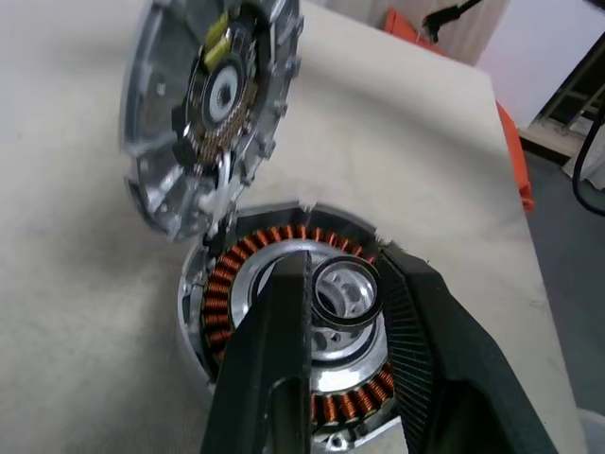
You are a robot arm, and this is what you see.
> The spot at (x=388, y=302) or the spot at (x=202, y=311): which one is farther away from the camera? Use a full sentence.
Between the spot at (x=388, y=302) and the spot at (x=202, y=311), the greater distance from the camera belongs to the spot at (x=202, y=311).
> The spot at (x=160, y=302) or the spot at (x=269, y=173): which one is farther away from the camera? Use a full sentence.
Between the spot at (x=160, y=302) and the spot at (x=269, y=173), the greater distance from the camera belongs to the spot at (x=269, y=173).
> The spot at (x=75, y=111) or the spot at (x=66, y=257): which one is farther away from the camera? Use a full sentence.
Between the spot at (x=75, y=111) and the spot at (x=66, y=257), the greater distance from the camera belongs to the spot at (x=75, y=111).
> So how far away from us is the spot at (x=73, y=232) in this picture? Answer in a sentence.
The distance from the camera to the spot at (x=73, y=232) comes out to 14.8 centimeters.
